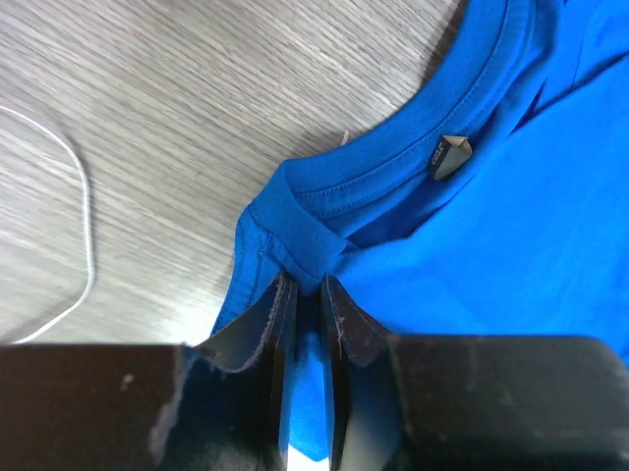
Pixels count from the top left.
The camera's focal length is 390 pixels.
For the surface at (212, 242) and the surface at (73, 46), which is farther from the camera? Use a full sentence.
Between the surface at (73, 46) and the surface at (212, 242), the one that lies farther from the camera is the surface at (212, 242).
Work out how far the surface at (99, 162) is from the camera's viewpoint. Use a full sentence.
In this image, the depth of the surface at (99, 162) is roughly 14.5 cm.
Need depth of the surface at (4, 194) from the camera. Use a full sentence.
Relative to the camera, the surface at (4, 194) sits at a depth of 14.4 cm.
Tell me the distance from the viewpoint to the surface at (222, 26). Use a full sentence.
The surface at (222, 26) appears at a camera distance of 13.4 cm.
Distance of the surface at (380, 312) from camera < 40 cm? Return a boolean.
true
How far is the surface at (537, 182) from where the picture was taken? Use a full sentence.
In this image, the depth of the surface at (537, 182) is roughly 17.0 cm.
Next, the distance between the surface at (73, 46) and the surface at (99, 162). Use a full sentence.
The distance of the surface at (73, 46) from the surface at (99, 162) is about 4.0 cm.
